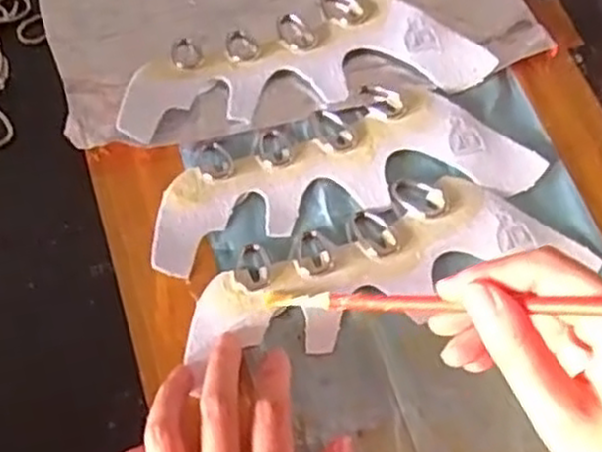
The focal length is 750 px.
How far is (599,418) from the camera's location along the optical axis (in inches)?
10.02

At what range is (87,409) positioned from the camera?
1.171 ft

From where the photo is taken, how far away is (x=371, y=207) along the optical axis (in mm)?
412

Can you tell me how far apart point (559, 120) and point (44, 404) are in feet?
1.066

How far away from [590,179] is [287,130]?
0.576 feet

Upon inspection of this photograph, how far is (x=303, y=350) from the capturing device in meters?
0.373

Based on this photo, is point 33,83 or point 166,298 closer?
point 166,298

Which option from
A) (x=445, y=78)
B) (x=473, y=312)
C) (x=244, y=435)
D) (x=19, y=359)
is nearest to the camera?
(x=473, y=312)

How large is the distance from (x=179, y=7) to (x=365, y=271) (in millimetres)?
213

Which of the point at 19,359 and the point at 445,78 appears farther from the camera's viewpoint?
the point at 445,78

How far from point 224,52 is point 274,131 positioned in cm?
6.2

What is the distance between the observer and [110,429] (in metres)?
0.352

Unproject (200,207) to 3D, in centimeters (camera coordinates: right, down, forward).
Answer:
(-5.4, -1.0, 40.2)

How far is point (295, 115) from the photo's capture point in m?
0.438

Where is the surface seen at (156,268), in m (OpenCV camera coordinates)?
(-0.074, 0.022, 0.386)

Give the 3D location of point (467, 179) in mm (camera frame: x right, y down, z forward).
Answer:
(93, -26, 420)

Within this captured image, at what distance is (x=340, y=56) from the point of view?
45.4 cm

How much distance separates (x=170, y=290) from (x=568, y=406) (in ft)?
0.677

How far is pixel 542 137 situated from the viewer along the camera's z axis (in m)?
0.436

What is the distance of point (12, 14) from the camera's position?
1.501 ft

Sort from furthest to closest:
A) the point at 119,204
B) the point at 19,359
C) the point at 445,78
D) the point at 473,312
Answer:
1. the point at 445,78
2. the point at 119,204
3. the point at 19,359
4. the point at 473,312

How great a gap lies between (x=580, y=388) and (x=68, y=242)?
263mm

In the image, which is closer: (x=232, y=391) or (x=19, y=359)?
(x=232, y=391)
